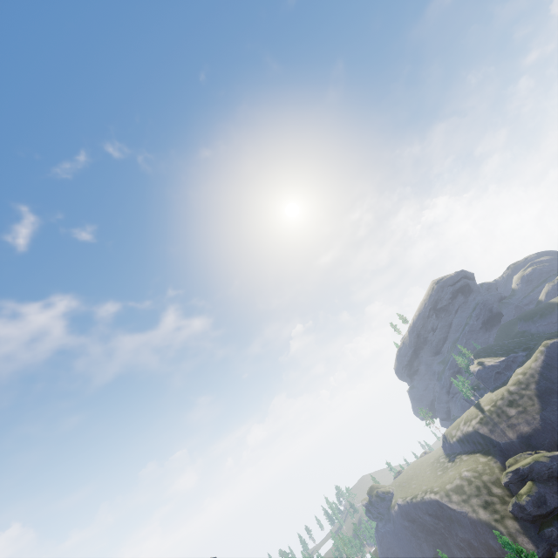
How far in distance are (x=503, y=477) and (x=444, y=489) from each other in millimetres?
16721

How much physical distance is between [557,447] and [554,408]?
10.2m

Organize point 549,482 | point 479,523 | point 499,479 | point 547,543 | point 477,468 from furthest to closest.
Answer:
point 477,468, point 499,479, point 479,523, point 549,482, point 547,543

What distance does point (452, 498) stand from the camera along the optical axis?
2965 inches

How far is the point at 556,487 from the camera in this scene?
6216cm

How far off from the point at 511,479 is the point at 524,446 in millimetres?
12778

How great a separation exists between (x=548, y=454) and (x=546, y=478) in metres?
5.51

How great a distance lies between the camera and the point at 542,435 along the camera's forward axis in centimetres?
7262

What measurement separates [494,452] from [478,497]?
1466 centimetres

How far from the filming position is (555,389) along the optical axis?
78688mm

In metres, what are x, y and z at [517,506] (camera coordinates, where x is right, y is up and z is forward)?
(53.20, -50.68, 62.25)

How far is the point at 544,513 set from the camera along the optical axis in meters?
59.2

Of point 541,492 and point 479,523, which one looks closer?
point 541,492

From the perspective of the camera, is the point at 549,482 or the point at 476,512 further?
the point at 476,512

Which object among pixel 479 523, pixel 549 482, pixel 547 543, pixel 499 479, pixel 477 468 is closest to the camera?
pixel 547 543

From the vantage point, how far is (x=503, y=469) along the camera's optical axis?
2923 inches

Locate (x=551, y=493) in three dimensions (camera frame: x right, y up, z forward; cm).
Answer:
(5951, -4694, 6094)

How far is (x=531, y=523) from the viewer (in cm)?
6125

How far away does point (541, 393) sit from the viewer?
7962 centimetres

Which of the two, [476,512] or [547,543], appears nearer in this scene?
[547,543]

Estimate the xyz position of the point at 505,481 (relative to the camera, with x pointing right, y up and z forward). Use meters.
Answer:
(55.35, -49.59, 68.25)

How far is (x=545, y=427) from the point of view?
7338 cm

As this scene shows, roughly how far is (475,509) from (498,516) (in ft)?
16.3
